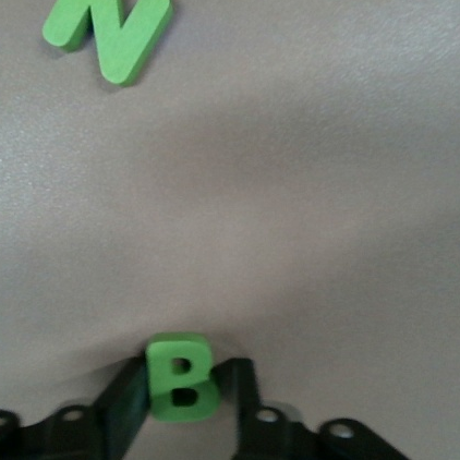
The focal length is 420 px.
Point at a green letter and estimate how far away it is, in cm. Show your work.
Location: (183, 391)
Endpoints: (179, 333), (187, 421)
Apparent size = sqrt((187 - 179)**2 + (421 - 333)**2) = 88 px
Real size ~ 3.0 cm
Distance = focal length * real size / apparent size = 420 * 3.0 / 88 = 14.3 cm
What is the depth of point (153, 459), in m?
0.16
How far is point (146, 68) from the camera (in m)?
0.14
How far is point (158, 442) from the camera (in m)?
0.16
